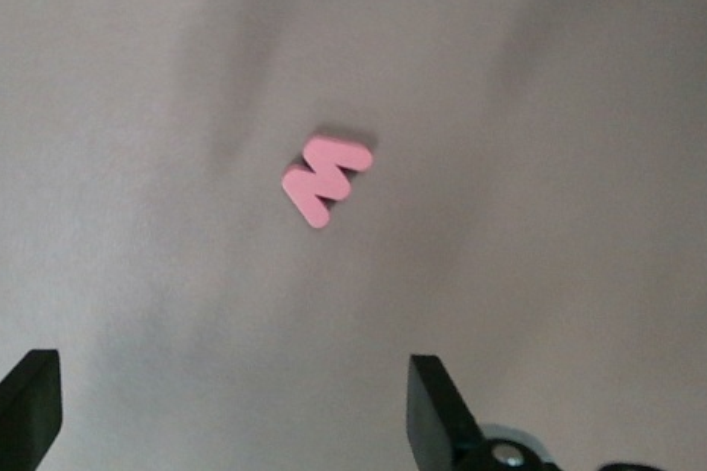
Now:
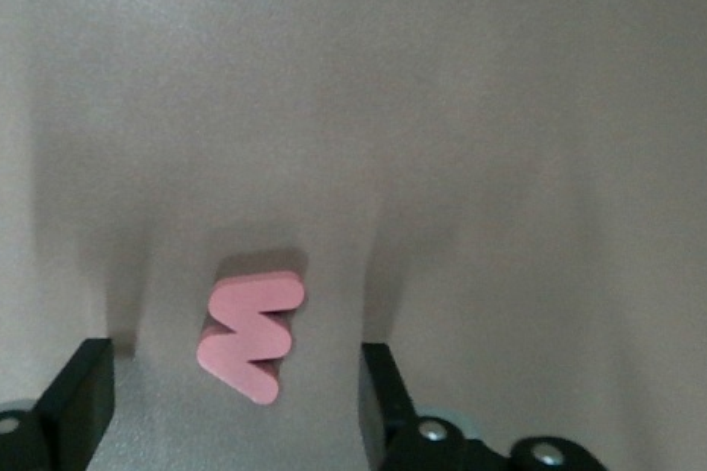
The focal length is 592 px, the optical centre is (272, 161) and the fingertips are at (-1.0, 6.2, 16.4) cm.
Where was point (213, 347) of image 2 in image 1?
[296, 177]
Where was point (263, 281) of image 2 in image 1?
[346, 146]
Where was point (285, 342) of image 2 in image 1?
[345, 190]
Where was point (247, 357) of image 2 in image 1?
[316, 192]
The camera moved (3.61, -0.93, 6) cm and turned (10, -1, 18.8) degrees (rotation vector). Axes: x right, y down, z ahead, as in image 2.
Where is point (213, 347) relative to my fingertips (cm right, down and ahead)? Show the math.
Match in image 1: (296, 177)
Lens distortion: small
With the camera's turn undone = (296, 177) rotated by (-10, 1, -18.8) degrees = (328, 270)
Disparity in x = 328 - 213 = 115 px
Pixels from centre = 328 - 272 = 56 px
Depth = (focal length * move right - pixels from centre * move ahead) / disparity = (592 * 3.61 - 56 * 6) / 115 = (2137.12 - 336) / 115 = 1801.12 / 115 = 15.7 cm
Right of the camera = (x - centre x) * depth / focal length = (213 - 272) * 15.7 / 592 = -1.6 cm
Down from the camera = (y - centre y) * depth / focal length = (347 - 161) * 15.7 / 592 = 4.9 cm
From the fingertips = (right, down, depth) - fingertips = (-1.6, 4.9, 15.7) - (-1.0, 6.2, 16.4) = (-0.6, -1.3, -0.7) cm
If I closed now, would that point be between the fingertips? maybe
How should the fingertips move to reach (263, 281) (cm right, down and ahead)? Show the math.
Match in image 1: (346, 146)
Lens distortion: small
With the camera's turn undone = (346, 146) rotated by (-10, 1, -18.8) degrees = (365, 223)
Disparity in x = 365 - 263 = 102 px
Pixels from centre = 365 - 272 = 93 px
Depth = (focal length * move right - pixels from centre * move ahead) / disparity = (592 * 3.61 - 93 * 6) / 102 = (2137.12 - 558) / 102 = 1579.12 / 102 = 15.5 cm
Right of the camera = (x - centre x) * depth / focal length = (263 - 272) * 15.5 / 592 = -0.2 cm
Down from the camera = (y - centre y) * depth / focal length = (281 - 161) * 15.5 / 592 = 3.1 cm
From the fingertips = (right, down, depth) - fingertips = (-0.2, 3.1, 15.5) - (-1.0, 6.2, 16.4) = (0.8, -3.1, -0.9) cm
If I closed now, would that point be between the fingertips? no
